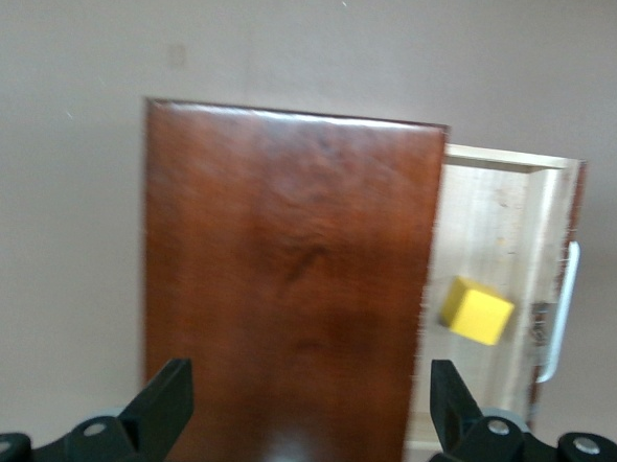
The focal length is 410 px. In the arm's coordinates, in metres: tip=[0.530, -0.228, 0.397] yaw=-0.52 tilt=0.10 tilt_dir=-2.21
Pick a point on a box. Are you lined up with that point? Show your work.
Box: pixel (294, 268)
Spot straight below the gripper: (328, 249)
Error right in the image ≈ -0.031 m
Error up in the image ≈ -0.017 m
Image right, in the arm's axes = (cos(yaw), sin(yaw)) = (cos(-0.52), sin(-0.52)) = (0.868, -0.497)
Image up, in the arm's axes = (-sin(yaw), cos(yaw)) = (0.497, 0.868)
Move = error right × image right + error up × image up = -0.031 × (0.868, -0.497) + (-0.017) × (0.497, 0.868) = (-0.035, 0.001) m
New position = tip + move = (0.530, -0.228) + (-0.035, 0.001) = (0.495, -0.227) m
Distance to move = √((-0.035)² + 0.001²) = 0.035 m
Lined up (within 0.02 m)? 0.035 ≥ 0.02, so no
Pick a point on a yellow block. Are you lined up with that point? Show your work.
Yellow block: pixel (477, 312)
Spot straight below the gripper: (328, 249)
Error right in the image ≈ 0.146 m
Error up in the image ≈ -0.079 m
Image right, in the arm's axes = (cos(yaw), sin(yaw)) = (cos(-0.52), sin(-0.52)) = (0.868, -0.497)
Image up, in the arm's axes = (-sin(yaw), cos(yaw)) = (0.497, 0.868)
Move = error right × image right + error up × image up = 0.146 × (0.868, -0.497) + (-0.079) × (0.497, 0.868) = (0.087, -0.141) m
New position = tip + move = (0.530, -0.228) + (0.087, -0.141) = (0.617, -0.369) m
Distance to move = √(0.087² + (-0.141)²) = 0.166 m
Lined up (within 0.02 m)? 0.166 ≥ 0.02, so no
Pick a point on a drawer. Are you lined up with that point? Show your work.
Drawer: pixel (502, 215)
Spot straight below the gripper: (328, 249)
Error right in the image ≈ 0.186 m
Error up in the image ≈ 0.009 m
Image right, in the arm's axes = (cos(yaw), sin(yaw)) = (cos(-0.52), sin(-0.52)) = (0.868, -0.497)
Image up, in the arm's axes = (-sin(yaw), cos(yaw)) = (0.497, 0.868)
Move = error right × image right + error up × image up = 0.186 × (0.868, -0.497) + 0.009 × (0.497, 0.868) = (0.166, -0.085) m
New position = tip + move = (0.530, -0.228) + (0.166, -0.085) = (0.696, -0.313) m
Distance to move = √(0.166² + (-0.085)²) = 0.186 m
Lined up (within 0.02 m)? 0.186 ≥ 0.02, so no
